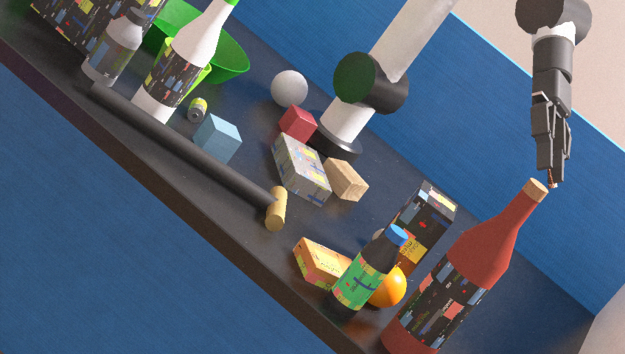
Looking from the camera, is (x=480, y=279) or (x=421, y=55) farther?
(x=421, y=55)

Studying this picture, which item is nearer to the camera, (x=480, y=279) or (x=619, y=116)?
(x=480, y=279)

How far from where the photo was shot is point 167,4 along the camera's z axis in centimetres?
238.2

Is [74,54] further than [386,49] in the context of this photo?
No

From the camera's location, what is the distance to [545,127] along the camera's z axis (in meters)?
2.089

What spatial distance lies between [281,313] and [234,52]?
634 millimetres

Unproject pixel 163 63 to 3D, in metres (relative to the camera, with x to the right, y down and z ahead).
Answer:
(-0.213, -0.163, 1.920)

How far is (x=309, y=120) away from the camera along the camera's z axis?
2291mm

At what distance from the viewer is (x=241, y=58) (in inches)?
93.00

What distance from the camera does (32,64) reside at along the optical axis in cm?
186.7

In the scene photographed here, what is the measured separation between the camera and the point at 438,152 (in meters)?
2.610

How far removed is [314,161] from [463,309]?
1.540ft

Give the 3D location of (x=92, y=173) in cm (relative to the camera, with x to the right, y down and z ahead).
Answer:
(-46.6, -0.7, 285.3)

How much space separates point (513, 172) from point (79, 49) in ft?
3.072

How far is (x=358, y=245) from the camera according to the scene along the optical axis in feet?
6.829

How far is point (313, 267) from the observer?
6.027ft

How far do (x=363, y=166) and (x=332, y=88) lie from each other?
285 millimetres
